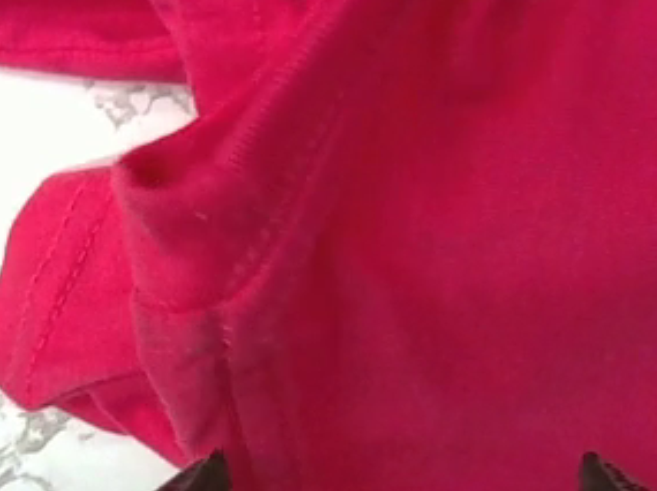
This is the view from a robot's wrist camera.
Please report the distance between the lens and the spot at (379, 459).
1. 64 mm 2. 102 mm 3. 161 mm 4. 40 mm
3
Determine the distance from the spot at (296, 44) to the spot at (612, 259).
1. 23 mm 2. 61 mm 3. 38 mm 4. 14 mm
2
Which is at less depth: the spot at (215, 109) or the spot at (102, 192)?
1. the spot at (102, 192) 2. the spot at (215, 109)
2
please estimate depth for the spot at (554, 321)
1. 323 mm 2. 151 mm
2
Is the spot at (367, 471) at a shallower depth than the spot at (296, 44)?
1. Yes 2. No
2
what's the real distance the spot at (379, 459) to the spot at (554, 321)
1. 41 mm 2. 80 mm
1
